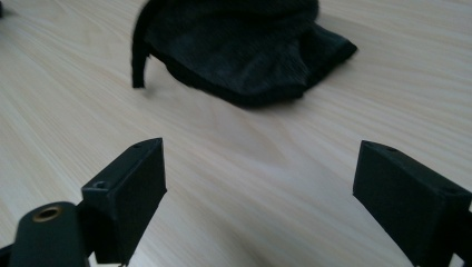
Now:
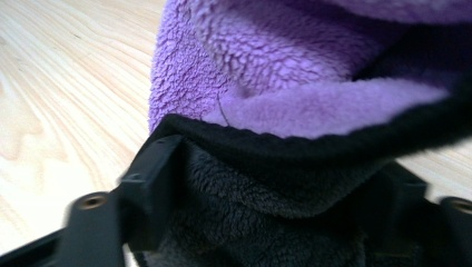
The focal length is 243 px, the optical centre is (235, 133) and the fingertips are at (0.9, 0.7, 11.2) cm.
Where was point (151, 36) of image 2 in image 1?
out of view
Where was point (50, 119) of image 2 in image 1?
[104, 24]
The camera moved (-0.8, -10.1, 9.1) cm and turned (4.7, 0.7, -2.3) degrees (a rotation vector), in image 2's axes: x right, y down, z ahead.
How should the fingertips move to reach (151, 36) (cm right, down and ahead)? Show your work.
Same point in image 1: out of view, so can't triangulate
Depth ≈ 25.8 cm
Right of the camera = (x − centre x) × depth ÷ focal length = (151 − 235) × 25.8 ÷ 243 = -8.9 cm
Down from the camera = (y − centre y) × depth ÷ focal length = (36 − 133) × 25.8 ÷ 243 = -10.3 cm
Offset = (right, down, depth) − fingertips = (-8.9, -10.3, 25.8) − (0.9, 0.7, 11.2) = (-9.8, -11.0, 14.6) cm
Between the fingers? no
